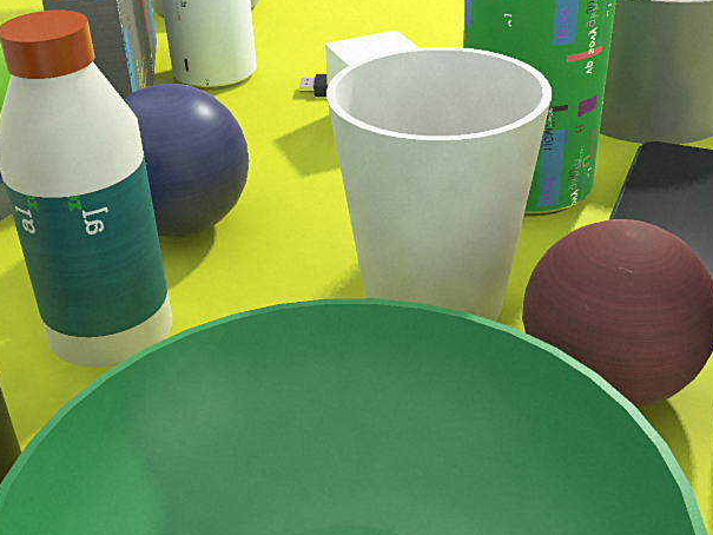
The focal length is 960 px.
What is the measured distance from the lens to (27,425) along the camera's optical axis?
0.350m

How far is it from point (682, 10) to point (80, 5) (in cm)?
29.2

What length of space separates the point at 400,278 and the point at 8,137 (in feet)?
0.490

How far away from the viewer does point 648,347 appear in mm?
308

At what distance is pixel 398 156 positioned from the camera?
326mm

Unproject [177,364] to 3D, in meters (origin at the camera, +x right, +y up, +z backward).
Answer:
(-0.057, -0.031, -0.306)

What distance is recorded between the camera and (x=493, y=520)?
0.971 feet

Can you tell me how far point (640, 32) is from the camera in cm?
48.5

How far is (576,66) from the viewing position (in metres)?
0.415

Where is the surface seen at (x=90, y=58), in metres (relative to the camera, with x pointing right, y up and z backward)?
(-0.091, 0.072, -0.328)

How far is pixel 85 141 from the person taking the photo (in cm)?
32.8

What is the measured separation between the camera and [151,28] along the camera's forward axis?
2.068 feet

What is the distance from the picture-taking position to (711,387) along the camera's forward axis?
357mm

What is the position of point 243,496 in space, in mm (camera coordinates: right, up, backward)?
(-36, -74, -307)
